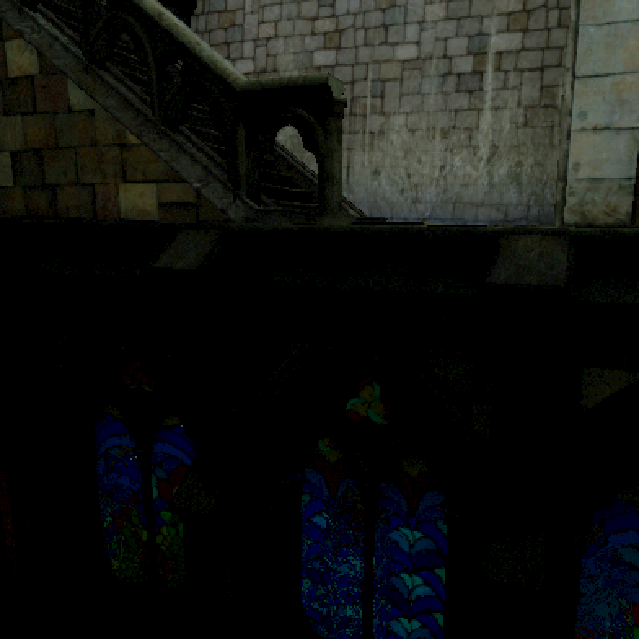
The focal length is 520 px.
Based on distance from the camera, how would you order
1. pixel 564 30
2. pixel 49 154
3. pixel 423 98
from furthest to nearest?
pixel 423 98
pixel 564 30
pixel 49 154

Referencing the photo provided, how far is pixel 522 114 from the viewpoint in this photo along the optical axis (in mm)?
8979

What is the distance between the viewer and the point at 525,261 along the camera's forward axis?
3819 millimetres

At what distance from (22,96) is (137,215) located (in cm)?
196

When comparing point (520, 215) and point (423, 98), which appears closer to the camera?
point (520, 215)

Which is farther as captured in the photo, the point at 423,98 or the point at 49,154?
the point at 423,98

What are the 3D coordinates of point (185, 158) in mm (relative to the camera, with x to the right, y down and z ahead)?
(-1309, -1619, 5576)

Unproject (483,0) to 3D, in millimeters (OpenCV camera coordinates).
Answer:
(2994, -5717, 9231)

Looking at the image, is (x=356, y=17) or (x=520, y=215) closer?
(x=520, y=215)

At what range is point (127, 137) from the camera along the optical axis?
18.8 feet

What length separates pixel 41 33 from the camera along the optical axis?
20.2ft

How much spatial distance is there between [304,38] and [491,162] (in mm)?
4714

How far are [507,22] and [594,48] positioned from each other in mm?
4657

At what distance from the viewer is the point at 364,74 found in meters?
10.3

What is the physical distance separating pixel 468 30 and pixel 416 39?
0.98 m

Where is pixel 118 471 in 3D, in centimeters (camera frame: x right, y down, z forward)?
(-297, 232, 832)

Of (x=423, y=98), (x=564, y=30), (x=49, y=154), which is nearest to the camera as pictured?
(x=49, y=154)

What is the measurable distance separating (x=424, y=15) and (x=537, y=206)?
4194 millimetres

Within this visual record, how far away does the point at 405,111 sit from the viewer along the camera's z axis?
9.96 metres

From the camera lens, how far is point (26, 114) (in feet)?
20.7

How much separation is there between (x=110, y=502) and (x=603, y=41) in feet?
28.8

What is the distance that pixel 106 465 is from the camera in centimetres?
841

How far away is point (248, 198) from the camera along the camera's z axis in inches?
210
